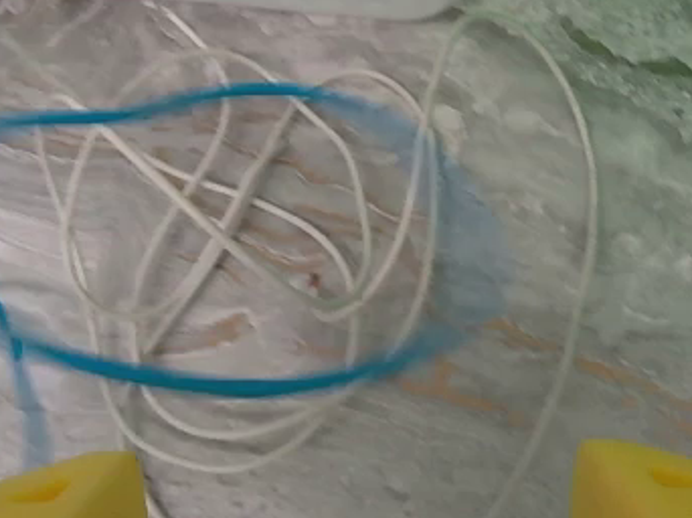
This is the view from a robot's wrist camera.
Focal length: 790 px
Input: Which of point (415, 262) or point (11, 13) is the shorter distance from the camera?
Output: Pretty sure it's point (415, 262).
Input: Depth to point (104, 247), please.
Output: About 18.7 centimetres.
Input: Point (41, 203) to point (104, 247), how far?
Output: They're about 2.2 centimetres apart.
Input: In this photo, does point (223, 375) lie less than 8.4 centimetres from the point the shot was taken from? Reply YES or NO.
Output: NO.
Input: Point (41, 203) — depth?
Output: Roughly 19.4 centimetres.
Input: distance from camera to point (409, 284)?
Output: The camera is 17.0 centimetres from point (409, 284).
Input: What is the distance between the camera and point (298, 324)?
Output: Somewhere near 17.2 centimetres.
